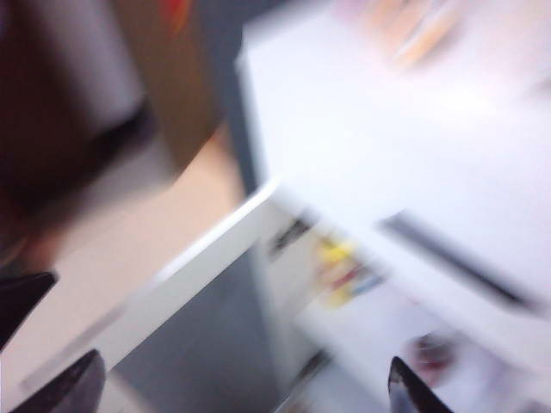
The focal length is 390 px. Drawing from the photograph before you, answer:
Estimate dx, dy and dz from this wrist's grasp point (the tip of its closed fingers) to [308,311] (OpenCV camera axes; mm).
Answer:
(74, 209, 807)

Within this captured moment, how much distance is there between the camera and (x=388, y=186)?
0.377 m

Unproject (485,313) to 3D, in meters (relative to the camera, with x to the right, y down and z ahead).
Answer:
(0.197, 0.104, 0.378)

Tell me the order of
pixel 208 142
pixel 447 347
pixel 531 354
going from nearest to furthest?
1. pixel 531 354
2. pixel 447 347
3. pixel 208 142

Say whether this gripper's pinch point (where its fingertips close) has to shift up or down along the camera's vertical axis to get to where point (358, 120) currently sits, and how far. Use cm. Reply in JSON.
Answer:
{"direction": "up", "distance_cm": 11.4}

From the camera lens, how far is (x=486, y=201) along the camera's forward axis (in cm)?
29.8

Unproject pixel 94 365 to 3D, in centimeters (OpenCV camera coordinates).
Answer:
(-4.2, 3.6, 8.9)

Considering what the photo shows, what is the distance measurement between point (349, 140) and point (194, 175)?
174.5 cm

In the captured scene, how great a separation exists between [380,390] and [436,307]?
17.44 inches

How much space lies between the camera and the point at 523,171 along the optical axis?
0.848ft

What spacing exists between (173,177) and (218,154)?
279 millimetres

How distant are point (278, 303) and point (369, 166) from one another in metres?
0.503

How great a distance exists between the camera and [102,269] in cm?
169.9

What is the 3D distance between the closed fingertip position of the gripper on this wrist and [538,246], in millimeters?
273

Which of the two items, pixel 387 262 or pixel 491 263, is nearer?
pixel 491 263

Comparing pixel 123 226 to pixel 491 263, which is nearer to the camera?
pixel 491 263

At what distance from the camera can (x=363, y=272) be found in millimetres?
867

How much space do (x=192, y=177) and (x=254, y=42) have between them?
1.673 meters

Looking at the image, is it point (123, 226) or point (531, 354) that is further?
point (123, 226)

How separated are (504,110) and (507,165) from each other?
0.052 m

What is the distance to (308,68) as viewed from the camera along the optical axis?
36.9 cm

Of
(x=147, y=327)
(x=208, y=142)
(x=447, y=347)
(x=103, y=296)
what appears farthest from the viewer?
(x=208, y=142)

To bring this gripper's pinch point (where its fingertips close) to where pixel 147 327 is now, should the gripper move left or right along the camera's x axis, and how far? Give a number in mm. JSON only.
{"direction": "left", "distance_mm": 167}

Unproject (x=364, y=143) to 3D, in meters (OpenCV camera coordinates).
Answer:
(0.079, -0.058, 0.367)

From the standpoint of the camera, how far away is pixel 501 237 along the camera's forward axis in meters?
0.307

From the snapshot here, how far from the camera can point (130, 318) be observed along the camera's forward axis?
1.584 feet

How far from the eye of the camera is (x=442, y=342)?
820 mm
